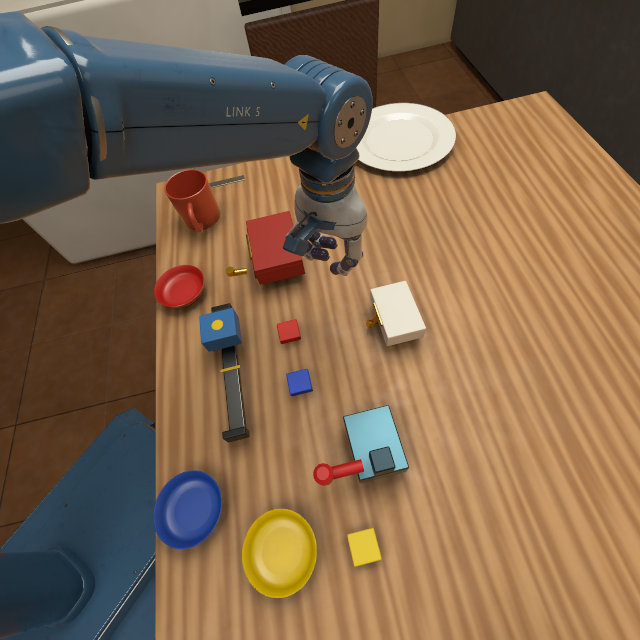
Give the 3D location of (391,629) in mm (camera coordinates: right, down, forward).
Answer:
(88, 383, 460)

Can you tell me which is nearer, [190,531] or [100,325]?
[190,531]

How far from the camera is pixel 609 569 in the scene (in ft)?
1.531

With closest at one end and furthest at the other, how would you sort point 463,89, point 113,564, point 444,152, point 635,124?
point 444,152 → point 113,564 → point 635,124 → point 463,89

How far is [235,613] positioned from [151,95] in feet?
1.893

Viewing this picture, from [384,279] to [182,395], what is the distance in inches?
16.69

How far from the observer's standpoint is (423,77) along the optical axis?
2.328 m

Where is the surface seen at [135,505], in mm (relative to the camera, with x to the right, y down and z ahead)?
(-499, 502, 1006)

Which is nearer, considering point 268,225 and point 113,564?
point 268,225

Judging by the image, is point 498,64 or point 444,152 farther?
point 498,64

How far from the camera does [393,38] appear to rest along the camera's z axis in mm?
2412

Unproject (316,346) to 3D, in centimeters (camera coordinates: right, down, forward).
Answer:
(-0.6, 4.7, 66.1)

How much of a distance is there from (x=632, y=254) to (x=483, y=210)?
10.82 inches

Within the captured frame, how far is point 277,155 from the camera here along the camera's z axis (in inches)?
11.60

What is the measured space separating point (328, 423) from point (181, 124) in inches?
18.69

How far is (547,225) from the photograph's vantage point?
0.741 metres

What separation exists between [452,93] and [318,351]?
7.363 feet

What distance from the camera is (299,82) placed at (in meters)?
0.271

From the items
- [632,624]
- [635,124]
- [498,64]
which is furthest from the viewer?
[498,64]

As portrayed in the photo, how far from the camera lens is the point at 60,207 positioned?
154.5 cm

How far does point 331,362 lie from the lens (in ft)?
2.109

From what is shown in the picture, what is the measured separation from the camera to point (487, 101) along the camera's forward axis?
214.4cm

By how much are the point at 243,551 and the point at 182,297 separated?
460 millimetres
